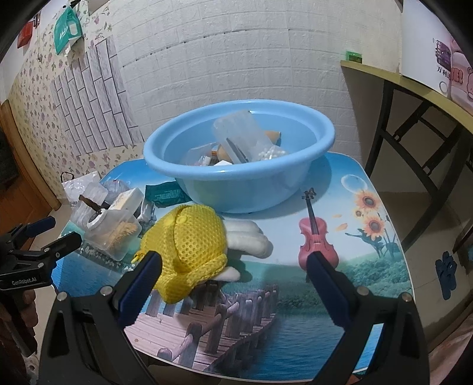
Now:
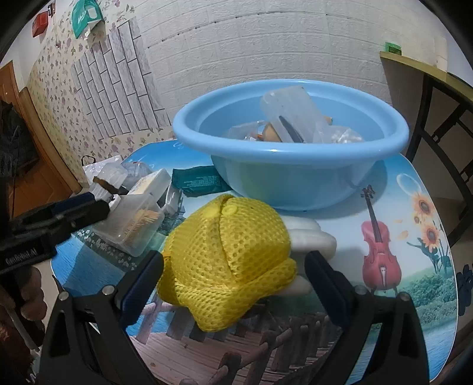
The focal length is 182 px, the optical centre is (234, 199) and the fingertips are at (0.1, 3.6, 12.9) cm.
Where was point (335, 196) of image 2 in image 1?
[274, 199]
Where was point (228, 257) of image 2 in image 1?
[179, 254]
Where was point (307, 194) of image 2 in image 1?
[248, 199]
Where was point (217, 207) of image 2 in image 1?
[173, 218]
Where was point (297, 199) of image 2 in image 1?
[241, 204]
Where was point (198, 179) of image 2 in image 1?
[166, 193]
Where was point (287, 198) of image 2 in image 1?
[231, 204]
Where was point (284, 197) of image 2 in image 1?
[228, 203]
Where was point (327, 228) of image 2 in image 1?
[268, 226]
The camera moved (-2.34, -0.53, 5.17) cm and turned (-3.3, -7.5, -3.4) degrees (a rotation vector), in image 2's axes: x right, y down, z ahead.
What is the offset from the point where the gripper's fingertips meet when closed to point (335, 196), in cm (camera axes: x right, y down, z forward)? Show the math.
Same point in image 1: (274, 199)
Lens distortion: too large to triangulate
Estimated depth ≈ 14.6 cm
Right of the camera ≈ 9.1 cm
Down from the camera ≈ -0.3 cm
From the fingertips = (right, down, depth) - fingertips = (9.1, -0.3, 14.6) - (0.1, 3.6, 12.9) = (9.0, -3.9, 1.7) cm
Between the fingers? no
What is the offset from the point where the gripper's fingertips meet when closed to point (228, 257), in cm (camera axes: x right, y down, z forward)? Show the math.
Same point in image 1: (179, 254)
Lens distortion: small
Without the rotation = (179, 254) rotated by (3.3, 7.5, 3.4) degrees = (202, 239)
Shift in x = 202 - 228 = -26 px
Pixels from centre = 202 - 234 = -32 px
Depth = (focal length × move right - pixels from centre × move ahead) / shift = (182 × (-2.34) - (-32) × 5.17) / (-26) = (-425.88 - (-165.44)) / (-26) = -260.44 / (-26) = 10.0 cm
Right of the camera = (x - centre x) × depth / focal length = (228 - 234) × 10.0 / 182 = -0.3 cm
Down from the camera = (y - centre y) × depth / focal length = (257 - 199) × 10.0 / 182 = 3.2 cm
From the fingertips = (right, down, depth) - fingertips = (-0.3, 3.2, 10.0) - (0.1, 3.6, 12.9) = (-0.4, -0.4, -2.9) cm
Between the fingers? maybe
